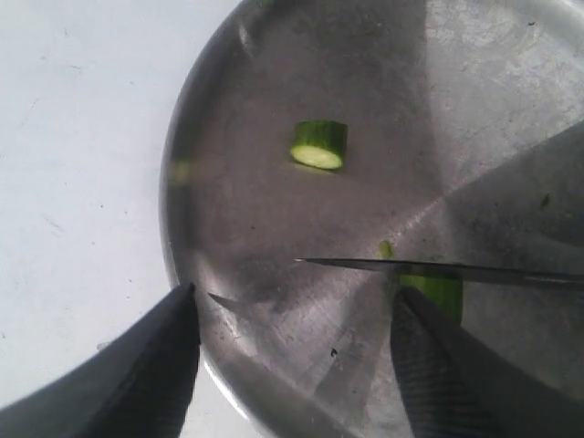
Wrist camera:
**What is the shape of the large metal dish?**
The dish is round.

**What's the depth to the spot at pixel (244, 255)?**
The depth is 19.1 centimetres.

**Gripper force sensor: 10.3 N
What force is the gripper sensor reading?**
10.3 N

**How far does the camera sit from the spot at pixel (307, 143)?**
17.1 centimetres or so.

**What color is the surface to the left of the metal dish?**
White

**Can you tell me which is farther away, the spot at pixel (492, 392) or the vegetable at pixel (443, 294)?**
The farther one is the vegetable at pixel (443, 294).

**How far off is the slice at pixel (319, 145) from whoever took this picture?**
It's 17.0 centimetres away.

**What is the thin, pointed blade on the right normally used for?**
Cutting food

